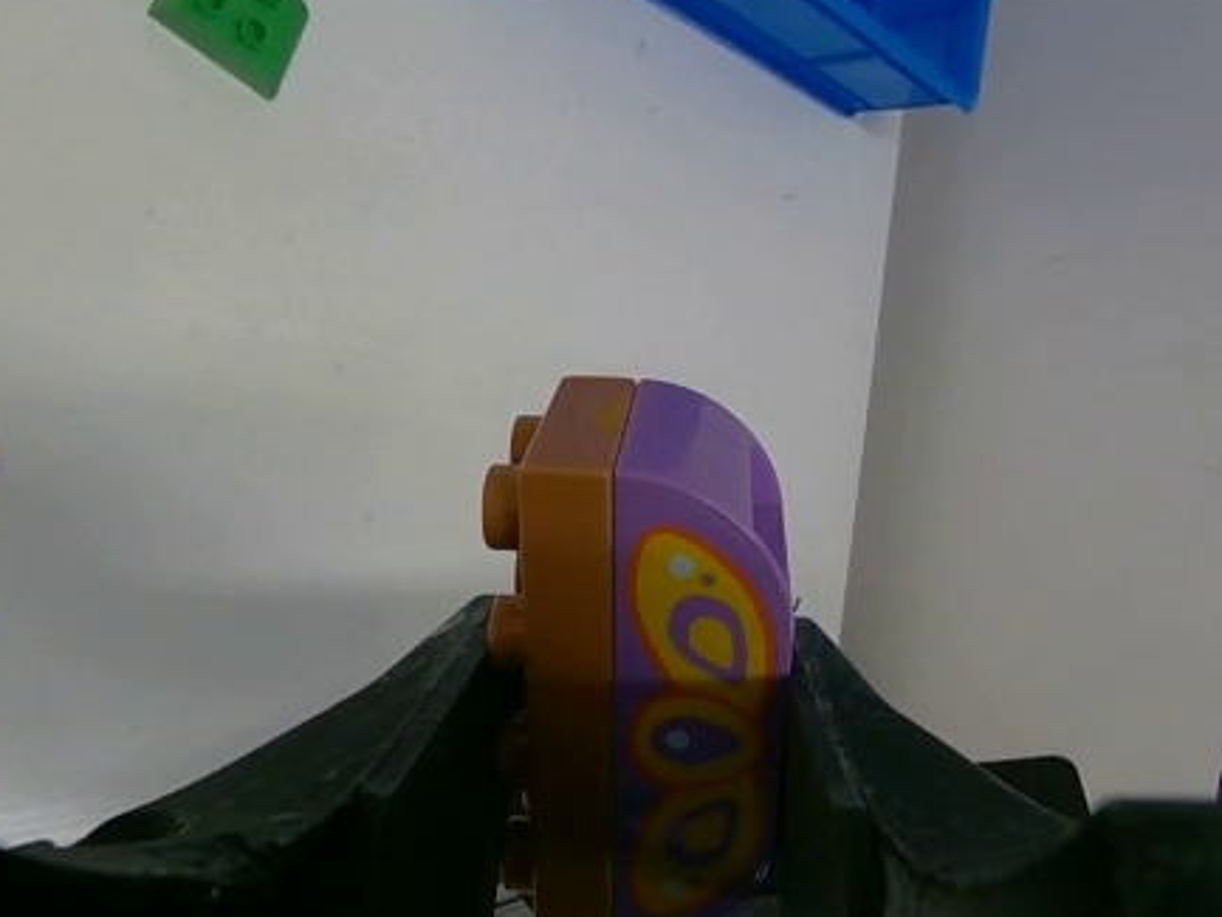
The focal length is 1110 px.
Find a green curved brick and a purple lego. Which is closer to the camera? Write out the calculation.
Green curved brick: at (224, 4), depth ≈ 35.3 cm
Purple lego: at (701, 514), depth ≈ 11.2 cm
Depths: 11.2 < 35.3
Answer: purple lego
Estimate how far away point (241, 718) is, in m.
0.414
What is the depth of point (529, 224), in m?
0.495
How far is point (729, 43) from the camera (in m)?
0.589
